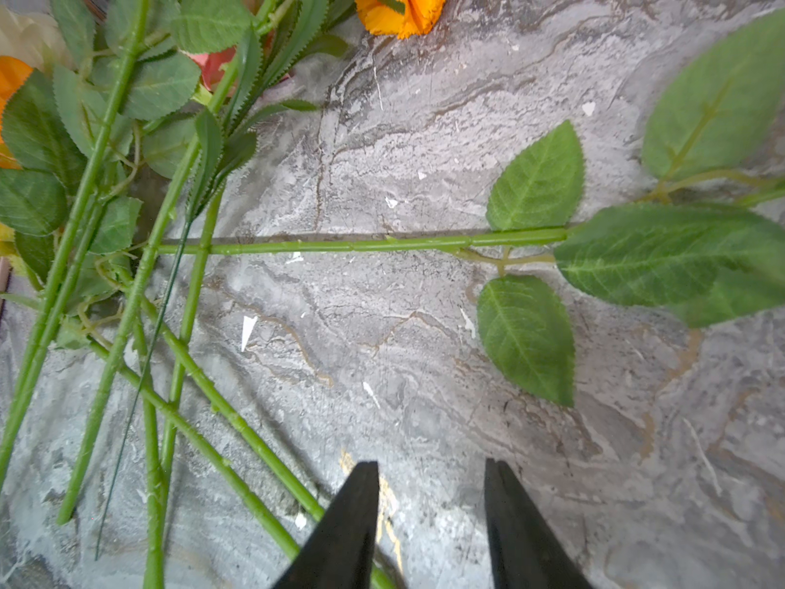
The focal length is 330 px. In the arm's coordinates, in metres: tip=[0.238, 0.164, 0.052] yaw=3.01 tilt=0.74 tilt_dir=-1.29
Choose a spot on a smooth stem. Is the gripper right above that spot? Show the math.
Smooth stem: at (268, 520)
Spot straight below the gripper: (474, 443)
Offset right in the image ≈ -0.092 m
Offset up in the image ≈ -0.035 m
Image right, in the arm's axes = (cos(yaw), sin(yaw)) = (cos(3.01), sin(3.01)) = (-0.991, 0.131)
Image up, in the arm's axes = (-sin(yaw), cos(yaw)) = (-0.131, -0.991)
Move = offset right × image right + offset up × image up = -0.092 × (-0.991, 0.131) + (-0.035) × (-0.131, -0.991) = (0.096, 0.023) m
Target = tip + move = (0.238, 0.164) + (0.096, 0.023) = (0.334, 0.187) m
Distance to move = √(0.096² + 0.023²) = 0.099 m
Lined up (within 0.02 m)? 0.099 ≥ 0.02, so no
